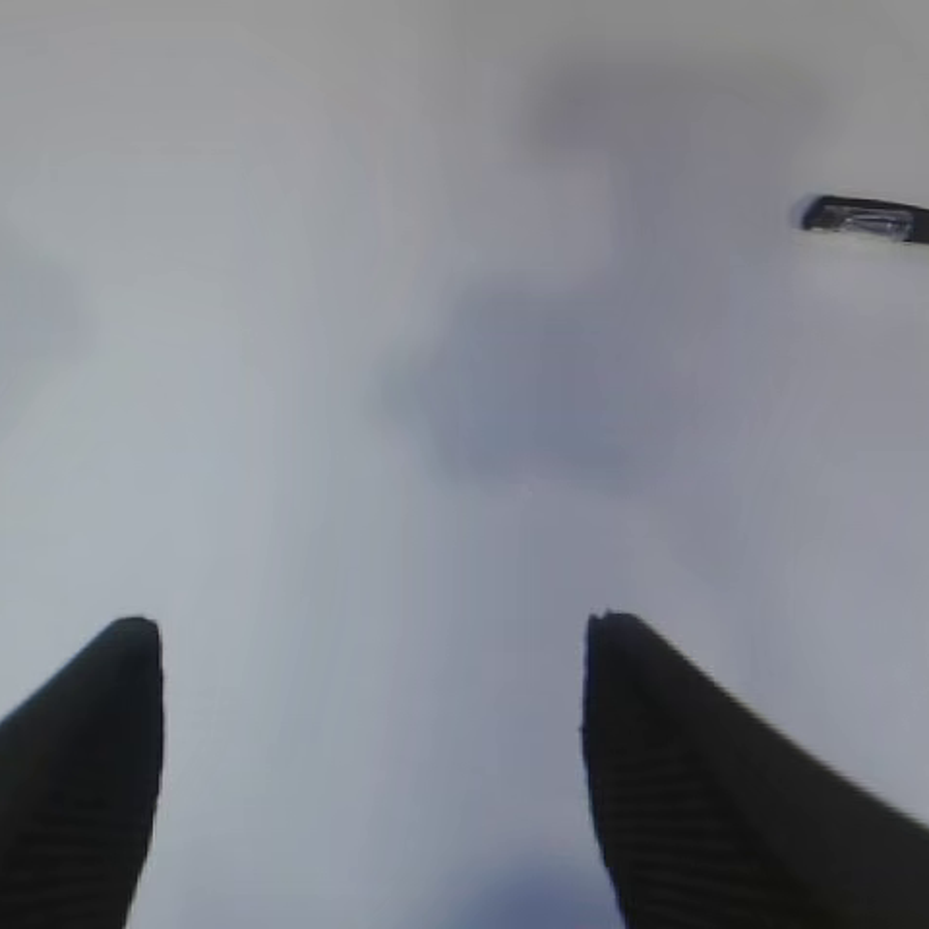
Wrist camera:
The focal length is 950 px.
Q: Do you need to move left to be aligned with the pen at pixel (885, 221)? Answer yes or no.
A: no
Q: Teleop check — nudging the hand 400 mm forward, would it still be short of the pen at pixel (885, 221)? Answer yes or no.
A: no
